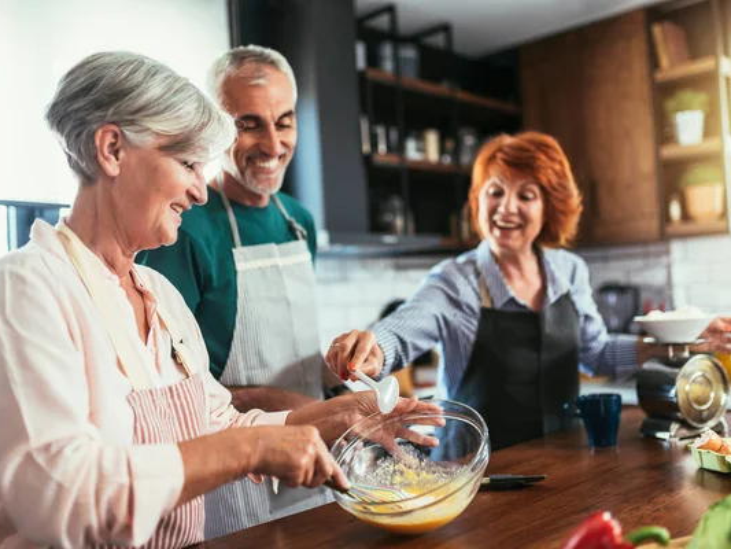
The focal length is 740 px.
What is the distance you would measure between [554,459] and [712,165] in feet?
9.41

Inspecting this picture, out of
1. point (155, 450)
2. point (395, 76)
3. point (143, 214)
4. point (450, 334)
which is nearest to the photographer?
point (155, 450)

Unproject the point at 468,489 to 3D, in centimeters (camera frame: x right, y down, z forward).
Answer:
(17, 35, 123)

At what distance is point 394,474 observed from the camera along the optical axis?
1.38 meters

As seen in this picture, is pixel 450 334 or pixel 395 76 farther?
pixel 395 76

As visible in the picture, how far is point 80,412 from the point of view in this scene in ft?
3.35

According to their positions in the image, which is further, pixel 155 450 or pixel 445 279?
pixel 445 279

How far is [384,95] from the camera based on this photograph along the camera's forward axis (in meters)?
4.15

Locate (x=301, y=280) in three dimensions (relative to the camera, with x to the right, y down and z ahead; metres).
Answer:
(-0.19, 0.02, 2.16)

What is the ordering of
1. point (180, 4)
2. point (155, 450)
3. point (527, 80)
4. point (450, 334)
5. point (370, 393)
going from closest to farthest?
point (155, 450) → point (370, 393) → point (450, 334) → point (180, 4) → point (527, 80)

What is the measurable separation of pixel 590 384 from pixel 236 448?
3.02 m

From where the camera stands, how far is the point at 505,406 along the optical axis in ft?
7.42

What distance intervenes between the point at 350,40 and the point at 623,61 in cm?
169

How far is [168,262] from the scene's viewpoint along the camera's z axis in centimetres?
175

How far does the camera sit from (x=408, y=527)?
46.9 inches

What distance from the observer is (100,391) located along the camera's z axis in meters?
1.12

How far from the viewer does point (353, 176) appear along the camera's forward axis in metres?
3.51

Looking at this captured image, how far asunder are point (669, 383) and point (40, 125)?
2222 mm

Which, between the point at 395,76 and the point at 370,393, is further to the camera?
the point at 395,76

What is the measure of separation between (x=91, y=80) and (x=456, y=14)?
338 centimetres

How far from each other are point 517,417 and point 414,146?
2284 mm

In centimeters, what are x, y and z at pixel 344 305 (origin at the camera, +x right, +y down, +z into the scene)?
(-11, 17, 406)

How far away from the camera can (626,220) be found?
13.9 ft
